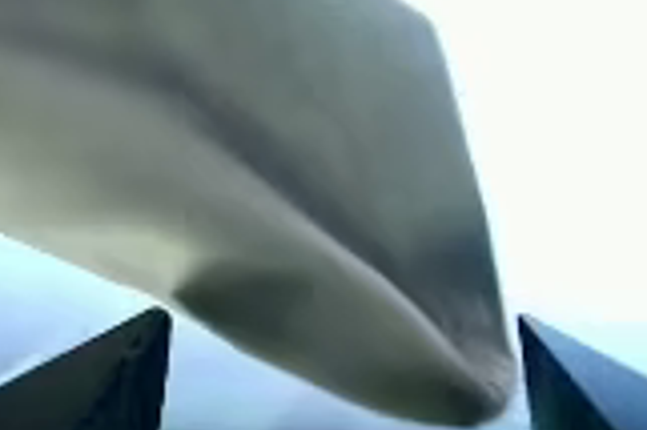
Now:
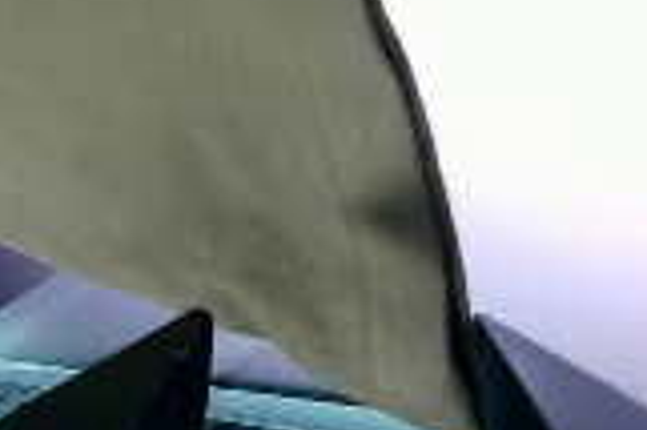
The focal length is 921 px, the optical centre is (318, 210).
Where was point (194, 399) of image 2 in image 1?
on the gripper
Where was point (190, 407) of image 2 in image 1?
on the gripper
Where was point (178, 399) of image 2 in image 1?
on the gripper
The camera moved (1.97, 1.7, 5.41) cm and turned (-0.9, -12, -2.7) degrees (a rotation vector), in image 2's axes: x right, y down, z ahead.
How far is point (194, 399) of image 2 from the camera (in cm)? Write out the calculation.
Match in image 1: it moves with the camera, so can't triangulate
Depth by eye ≈ 15.3 cm
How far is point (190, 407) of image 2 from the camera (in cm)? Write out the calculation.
Match in image 1: it moves with the camera, so can't triangulate
Depth by eye ≈ 15.1 cm
